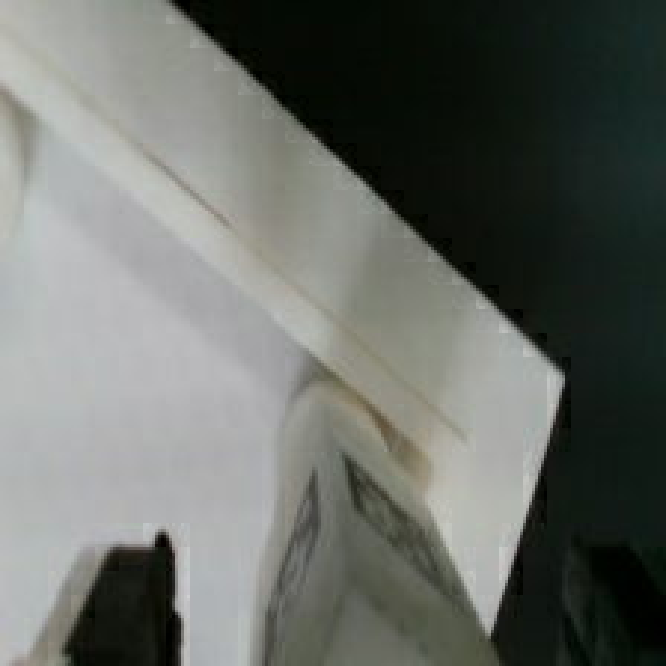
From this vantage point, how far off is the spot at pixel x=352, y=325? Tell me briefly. Its depth is about 0.117 m.
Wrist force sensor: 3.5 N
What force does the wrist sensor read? 3.5 N
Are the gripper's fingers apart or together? Apart
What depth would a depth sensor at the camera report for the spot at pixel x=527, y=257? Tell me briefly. The spot at pixel x=527, y=257 sits about 0.148 m away.
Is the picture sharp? No, it is blurry and low in detail, with blocky compression marks along some edges.
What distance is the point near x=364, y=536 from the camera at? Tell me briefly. It's roughly 0.073 m from the lens.
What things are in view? A white surface with a raised rim, a pale object with dark markings, part of a pale rounded object at the left edge, and dark gripper fingers.
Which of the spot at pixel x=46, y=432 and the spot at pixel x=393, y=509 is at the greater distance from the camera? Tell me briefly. The spot at pixel x=46, y=432, by depth.
